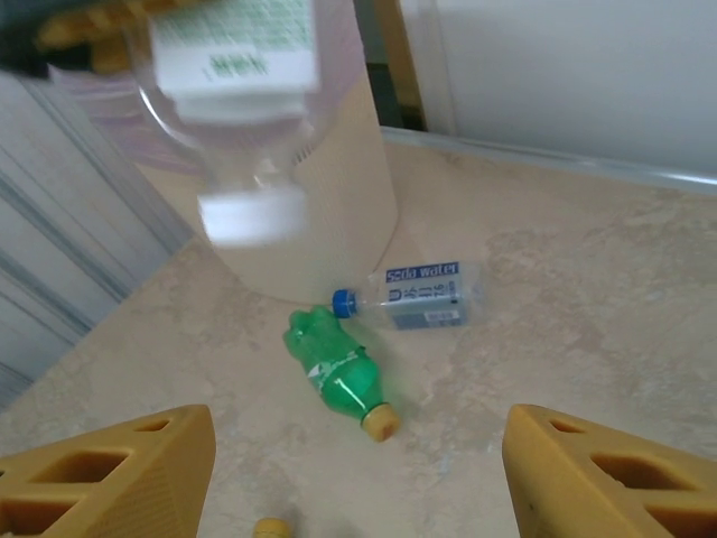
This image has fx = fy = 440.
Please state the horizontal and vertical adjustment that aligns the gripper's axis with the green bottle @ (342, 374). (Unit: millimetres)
16 millimetres to the left; 196 millimetres down

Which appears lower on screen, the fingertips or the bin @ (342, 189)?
the fingertips

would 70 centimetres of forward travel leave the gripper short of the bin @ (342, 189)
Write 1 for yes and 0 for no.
0

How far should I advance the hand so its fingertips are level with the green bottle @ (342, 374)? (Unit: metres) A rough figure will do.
0.25 metres

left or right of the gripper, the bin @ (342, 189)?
left

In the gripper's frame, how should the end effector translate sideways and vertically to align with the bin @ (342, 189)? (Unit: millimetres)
19 millimetres to the left; 59 millimetres down

